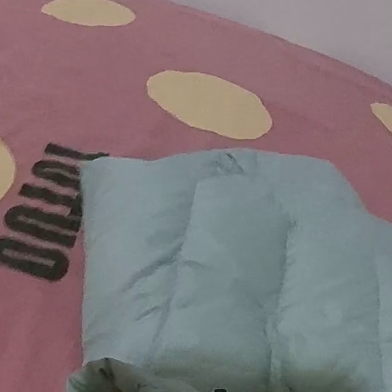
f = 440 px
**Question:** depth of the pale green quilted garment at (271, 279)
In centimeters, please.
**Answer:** 19.2

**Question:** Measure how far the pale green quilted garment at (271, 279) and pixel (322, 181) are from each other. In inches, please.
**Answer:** 4.1

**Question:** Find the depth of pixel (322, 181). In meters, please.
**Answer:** 0.272

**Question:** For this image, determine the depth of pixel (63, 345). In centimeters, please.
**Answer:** 16.6

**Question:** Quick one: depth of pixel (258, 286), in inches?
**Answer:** 7.3

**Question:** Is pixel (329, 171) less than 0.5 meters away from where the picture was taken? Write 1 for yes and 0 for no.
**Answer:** 1

